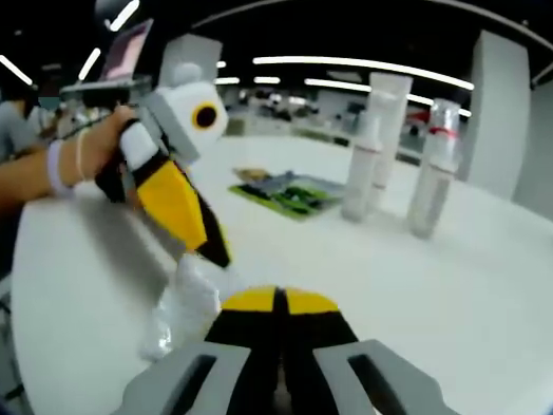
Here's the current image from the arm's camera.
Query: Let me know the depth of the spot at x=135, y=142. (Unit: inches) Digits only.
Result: 4.7
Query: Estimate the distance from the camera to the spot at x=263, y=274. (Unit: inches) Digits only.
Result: 6.0
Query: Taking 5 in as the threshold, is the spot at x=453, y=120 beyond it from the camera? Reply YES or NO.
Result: YES
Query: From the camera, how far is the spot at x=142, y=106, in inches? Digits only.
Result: 6.4
